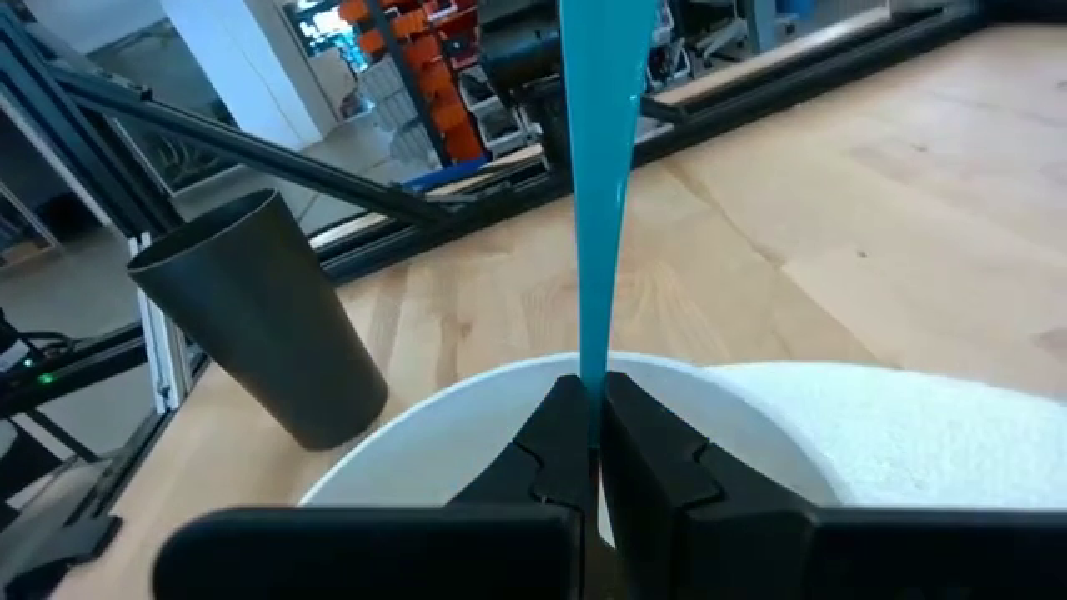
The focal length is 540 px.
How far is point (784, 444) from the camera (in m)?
0.133
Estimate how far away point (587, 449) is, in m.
0.073
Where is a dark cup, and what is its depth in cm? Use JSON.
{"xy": [265, 334], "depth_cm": 25.5}
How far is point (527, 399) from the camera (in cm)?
17.7
